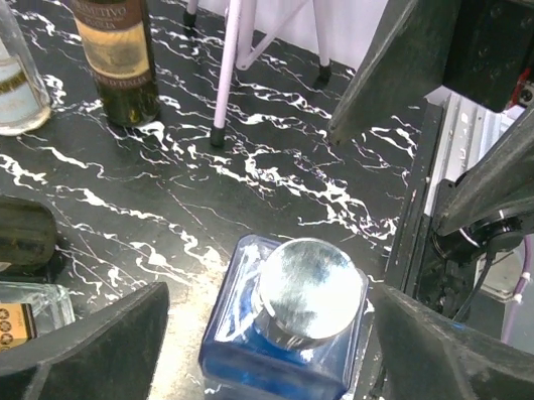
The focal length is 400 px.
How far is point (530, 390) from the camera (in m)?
0.060
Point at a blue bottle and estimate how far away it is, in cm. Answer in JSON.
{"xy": [281, 317], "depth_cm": 12.2}
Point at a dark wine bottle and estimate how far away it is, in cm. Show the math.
Location: (8, 234)
Edge pixels: (8, 196), (8, 273)
Apparent size = 273 − 196 = 77 px
Real size ≈ 7.2 cm
Distance from the camera = focal length × real size / apparent size = 400 × 7.2 / 77 = 37.4 cm
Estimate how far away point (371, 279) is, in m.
0.480
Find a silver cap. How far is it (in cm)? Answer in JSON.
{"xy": [310, 284], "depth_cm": 12.4}
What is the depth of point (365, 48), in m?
0.622
